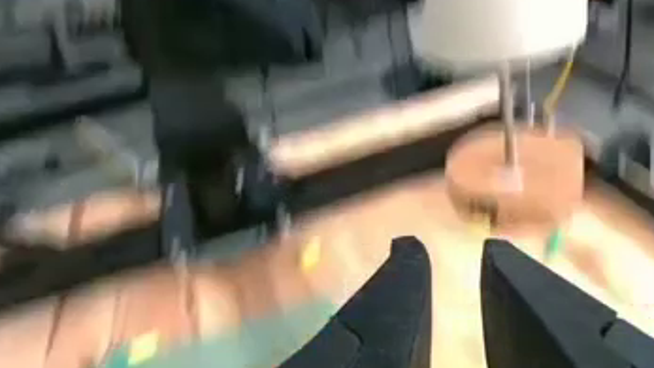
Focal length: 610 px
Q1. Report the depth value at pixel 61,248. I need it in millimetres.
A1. About 621 millimetres

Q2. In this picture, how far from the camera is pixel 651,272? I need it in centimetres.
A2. About 48.1 centimetres

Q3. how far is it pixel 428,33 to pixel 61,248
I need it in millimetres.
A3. About 403 millimetres

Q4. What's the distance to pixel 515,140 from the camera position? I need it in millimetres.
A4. About 595 millimetres

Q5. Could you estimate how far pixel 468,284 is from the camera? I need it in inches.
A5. About 20.5 inches

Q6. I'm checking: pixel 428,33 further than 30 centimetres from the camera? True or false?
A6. True

